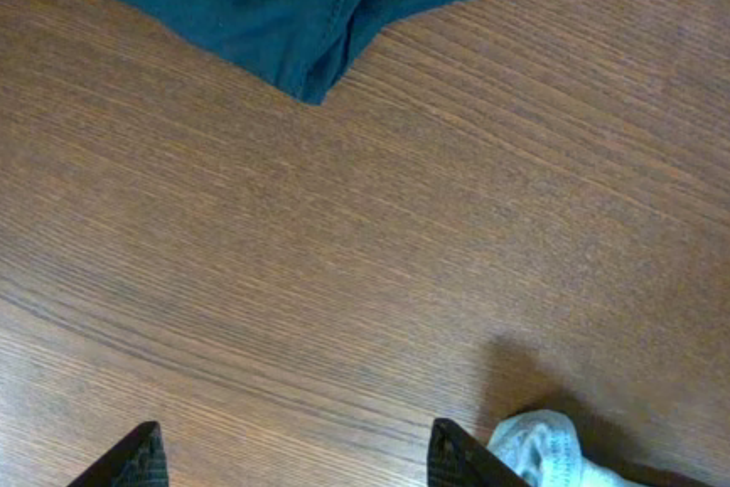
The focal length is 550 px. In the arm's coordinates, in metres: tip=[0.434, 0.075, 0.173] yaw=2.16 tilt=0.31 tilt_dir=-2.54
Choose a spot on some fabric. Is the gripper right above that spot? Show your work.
Fabric: pixel (284, 10)
Spot straight below the gripper: (302, 269)
Offset right in the image ≈ -0.008 m
Offset up in the image ≈ 0.112 m
Image right, in the arm's axes = (cos(yaw), sin(yaw)) = (cos(2.16), sin(2.16)) = (-0.556, 0.831)
Image up, in the arm's axes = (-sin(yaw), cos(yaw)) = (-0.831, -0.556)
Move = offset right × image right + offset up × image up = -0.008 × (-0.556, 0.831) + 0.112 × (-0.831, -0.556) = (-0.089, -0.069) m
New position = tip + move = (0.434, 0.075) + (-0.089, -0.069) = (0.345, 0.006) m
Length of the move = √((-0.089)² + (-0.069)²) = 0.113 m
Lined up (within 0.02 m)? 0.113 ≥ 0.02, so no
